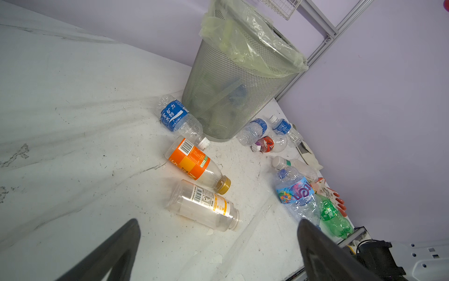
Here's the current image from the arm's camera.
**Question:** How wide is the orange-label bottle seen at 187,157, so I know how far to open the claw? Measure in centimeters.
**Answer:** 7.4

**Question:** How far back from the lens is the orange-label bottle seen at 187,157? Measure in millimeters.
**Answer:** 334

